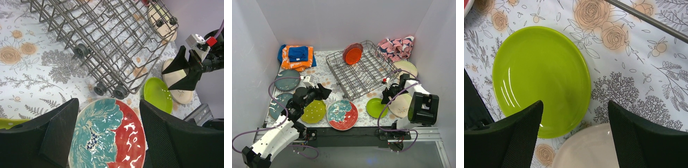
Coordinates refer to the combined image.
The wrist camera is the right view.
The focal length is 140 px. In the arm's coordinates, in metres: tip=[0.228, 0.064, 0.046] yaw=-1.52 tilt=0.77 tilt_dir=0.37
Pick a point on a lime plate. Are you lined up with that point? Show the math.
Lime plate: pixel (541, 80)
Where the gripper would land if it went straight down: (581, 97)
Gap right in the picture ≈ -0.061 m
Gap up in the picture ≈ 0.019 m
Picture right, in the arm's axes = (cos(yaw), sin(yaw)) = (cos(-1.52), sin(-1.52)) = (0.051, -0.999)
Picture up, in the arm's axes = (-sin(yaw), cos(yaw)) = (0.999, 0.051)
Move = gap right × picture right + gap up × picture up = -0.061 × (0.051, -0.999) + 0.019 × (0.999, 0.051) = (0.016, 0.062) m
Target = tip + move = (0.228, 0.064) + (0.016, 0.062) = (0.244, 0.126) m
Length of the move = √(0.016² + 0.062²) = 0.064 m
Lined up (within 0.02 m)? 0.064 ≥ 0.02, so no
